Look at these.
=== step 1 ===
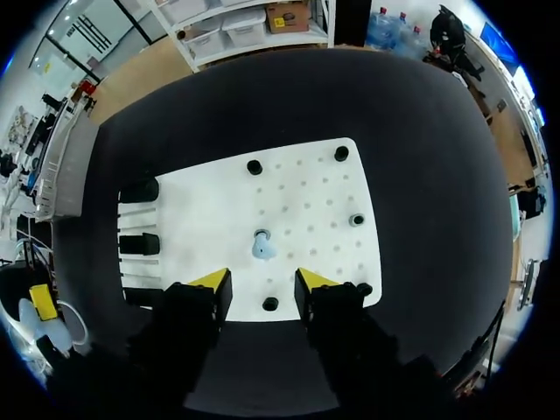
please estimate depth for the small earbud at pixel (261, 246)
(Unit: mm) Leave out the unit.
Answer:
124
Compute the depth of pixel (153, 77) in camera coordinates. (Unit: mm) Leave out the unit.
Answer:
1200
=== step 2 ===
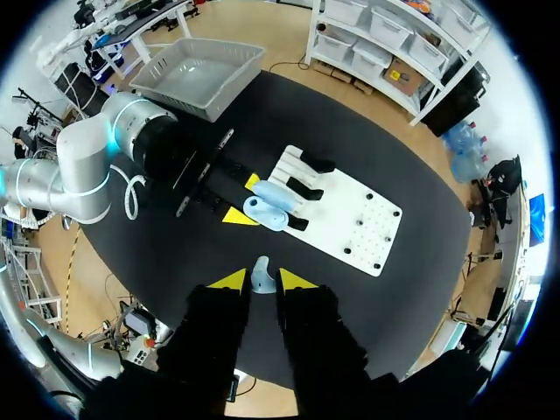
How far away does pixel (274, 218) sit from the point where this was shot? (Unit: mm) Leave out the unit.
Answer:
183
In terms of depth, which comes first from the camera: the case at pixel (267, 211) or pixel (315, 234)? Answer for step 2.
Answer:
case at pixel (267, 211)
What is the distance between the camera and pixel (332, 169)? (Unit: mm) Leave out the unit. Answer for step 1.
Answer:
159
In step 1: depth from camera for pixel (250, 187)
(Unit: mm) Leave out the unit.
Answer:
167
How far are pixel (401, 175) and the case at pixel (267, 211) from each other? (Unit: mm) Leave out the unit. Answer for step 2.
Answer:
371
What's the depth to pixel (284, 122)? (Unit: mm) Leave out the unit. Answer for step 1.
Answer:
182
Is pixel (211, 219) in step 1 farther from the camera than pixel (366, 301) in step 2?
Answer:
No.
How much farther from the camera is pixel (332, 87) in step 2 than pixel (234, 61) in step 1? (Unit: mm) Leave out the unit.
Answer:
1082
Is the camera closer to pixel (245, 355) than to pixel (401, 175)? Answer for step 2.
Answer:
Yes.
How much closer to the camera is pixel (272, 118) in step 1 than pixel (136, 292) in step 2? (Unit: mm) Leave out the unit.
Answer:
132
